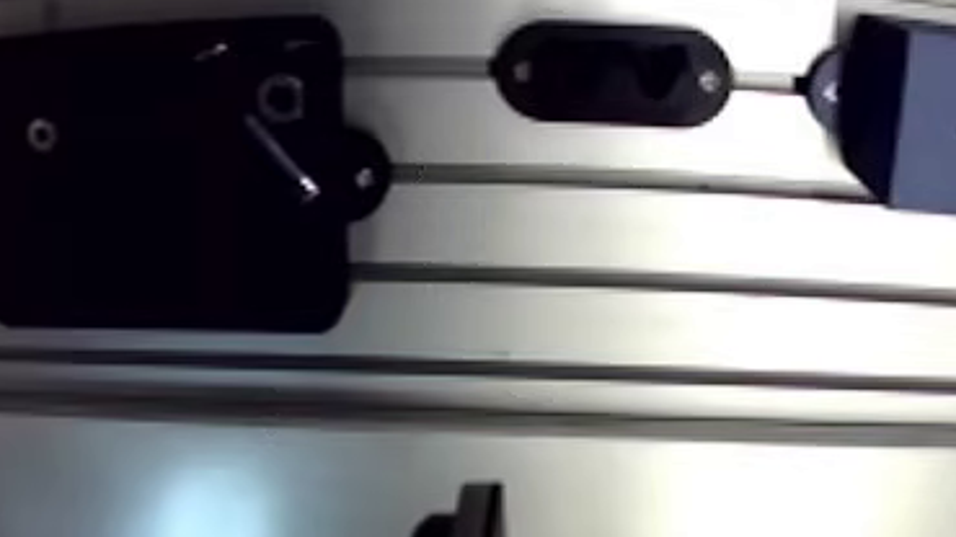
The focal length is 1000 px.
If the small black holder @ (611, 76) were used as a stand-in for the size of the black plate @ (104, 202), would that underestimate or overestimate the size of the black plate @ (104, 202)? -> underestimate
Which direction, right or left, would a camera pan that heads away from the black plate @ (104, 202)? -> right
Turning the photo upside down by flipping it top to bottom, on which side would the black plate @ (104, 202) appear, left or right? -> left
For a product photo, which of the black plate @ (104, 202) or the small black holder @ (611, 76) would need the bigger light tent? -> the black plate
